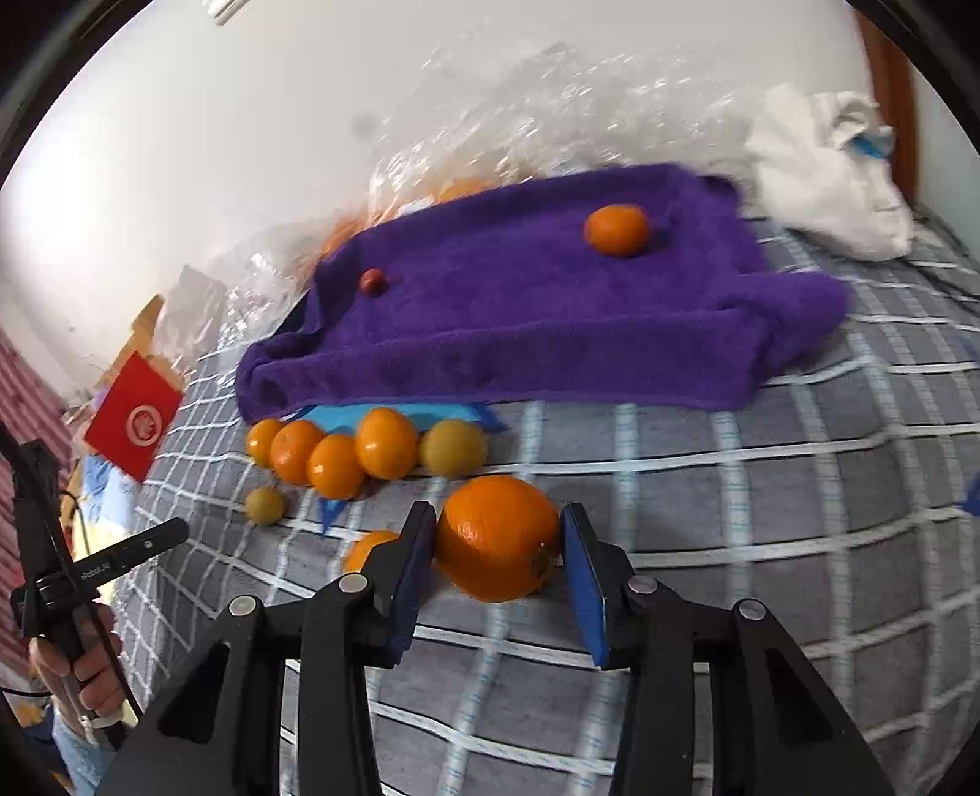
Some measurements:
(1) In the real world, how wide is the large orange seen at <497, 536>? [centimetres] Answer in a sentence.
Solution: A grasp on the large orange seen at <497, 536> requires a jaw opening of about 3.6 cm.
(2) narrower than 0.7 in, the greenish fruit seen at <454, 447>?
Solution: no
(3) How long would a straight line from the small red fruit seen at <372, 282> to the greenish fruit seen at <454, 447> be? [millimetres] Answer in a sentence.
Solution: The estimated distance from the greenish fruit seen at <454, 447> to the small red fruit seen at <372, 282> is 207 mm.
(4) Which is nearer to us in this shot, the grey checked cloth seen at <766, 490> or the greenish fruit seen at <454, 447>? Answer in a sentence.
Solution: Of the grey checked cloth seen at <766, 490> and the greenish fruit seen at <454, 447>, the lower depth value goes to the grey checked cloth.
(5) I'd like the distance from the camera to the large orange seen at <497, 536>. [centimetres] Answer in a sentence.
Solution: Looking through the camera, the large orange seen at <497, 536> is about 10.0 cm away.
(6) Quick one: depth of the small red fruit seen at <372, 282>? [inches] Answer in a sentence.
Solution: The small red fruit seen at <372, 282> sits 11.6 in from the camera.
